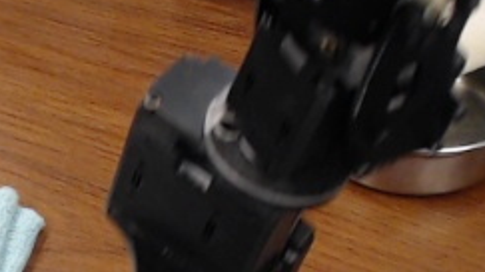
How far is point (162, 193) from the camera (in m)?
0.323
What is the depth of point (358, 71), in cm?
27.7
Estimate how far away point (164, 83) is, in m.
0.313
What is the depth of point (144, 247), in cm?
33.4
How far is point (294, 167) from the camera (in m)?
0.292
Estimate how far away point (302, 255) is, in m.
0.373
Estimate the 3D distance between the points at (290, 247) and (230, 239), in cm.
5.7
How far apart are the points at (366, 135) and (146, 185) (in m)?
0.069
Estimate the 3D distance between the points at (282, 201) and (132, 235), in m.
0.054
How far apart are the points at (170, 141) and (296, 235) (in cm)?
7.6
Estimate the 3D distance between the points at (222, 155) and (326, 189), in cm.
2.7
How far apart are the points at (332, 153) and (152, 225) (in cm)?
6.0
